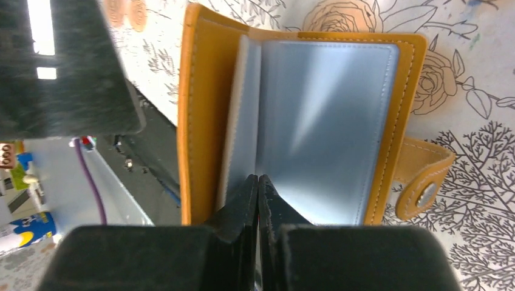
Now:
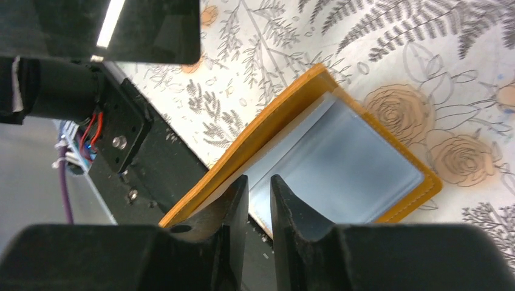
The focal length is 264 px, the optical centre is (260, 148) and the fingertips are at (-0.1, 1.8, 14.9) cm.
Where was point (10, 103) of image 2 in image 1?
out of view
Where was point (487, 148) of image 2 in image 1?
[447, 61]
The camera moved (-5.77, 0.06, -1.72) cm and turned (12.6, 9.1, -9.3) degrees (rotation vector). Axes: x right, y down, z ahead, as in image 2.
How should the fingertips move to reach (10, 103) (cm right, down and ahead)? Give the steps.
Match in image 1: out of view, so can't triangulate
Depth by eye ≈ 20.8 cm
Right of the camera ≈ -20.0 cm
Down from the camera ≈ -3.6 cm
Offset = (right, down, depth) - fingertips = (-20.0, -3.6, 20.8) - (-0.1, 1.8, 14.9) = (-19.9, -5.4, 5.9) cm
Between the fingers? no
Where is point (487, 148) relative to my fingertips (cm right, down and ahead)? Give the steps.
Match in image 1: (447, 61)
Lens distortion: small
With the camera's turn undone = (447, 61) rotated by (-12.6, -9.1, 9.3) degrees = (391, 151)
Parallax in x = 391 - 487 = -96 px
Pixels from centre = 391 - 260 = 131 px
Depth = (focal length * move right - pixels from centre * move ahead) / parallax = (264 * (-5.77) - 131 * (-1.72)) / (-96) = (-1523.28 - (-225.32)) / (-96) = -1297.96 / (-96) = 13.5 cm
Right of the camera ≈ 11.9 cm
Down from the camera ≈ 0.0 cm
Offset = (right, down, depth) - fingertips = (11.9, 0.0, 13.5) - (-0.1, 1.8, 14.9) = (12.0, -1.8, -1.4) cm
Between the fingers? no
